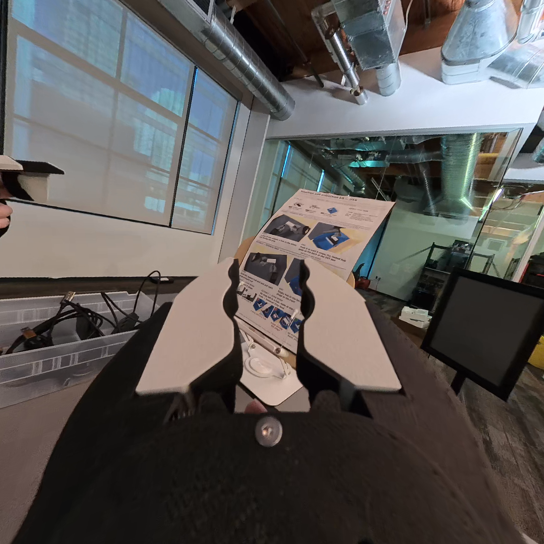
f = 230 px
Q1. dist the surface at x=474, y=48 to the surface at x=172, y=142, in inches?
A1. 120.3

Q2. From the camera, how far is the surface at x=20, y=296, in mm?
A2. 1950

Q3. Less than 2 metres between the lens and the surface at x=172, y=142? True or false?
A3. False

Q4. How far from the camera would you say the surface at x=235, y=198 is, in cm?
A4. 372.2

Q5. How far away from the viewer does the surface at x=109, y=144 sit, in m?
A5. 2.444

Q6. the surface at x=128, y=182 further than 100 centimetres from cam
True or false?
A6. True

